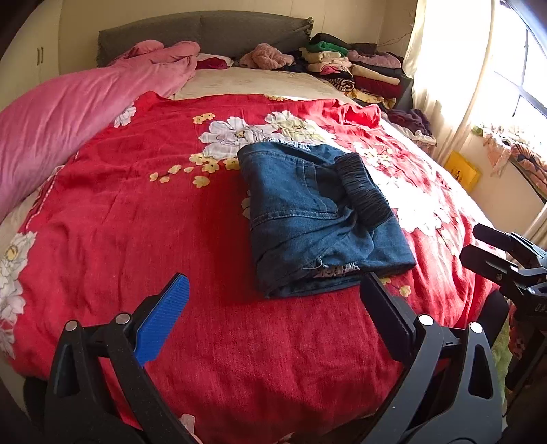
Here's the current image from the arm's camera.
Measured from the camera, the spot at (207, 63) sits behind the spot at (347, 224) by 106.8 cm.
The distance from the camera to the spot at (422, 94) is 130.1 cm.
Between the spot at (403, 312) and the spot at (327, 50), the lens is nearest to the spot at (403, 312).
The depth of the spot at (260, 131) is 36.9 cm.
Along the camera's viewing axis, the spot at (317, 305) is 17.5 cm out.
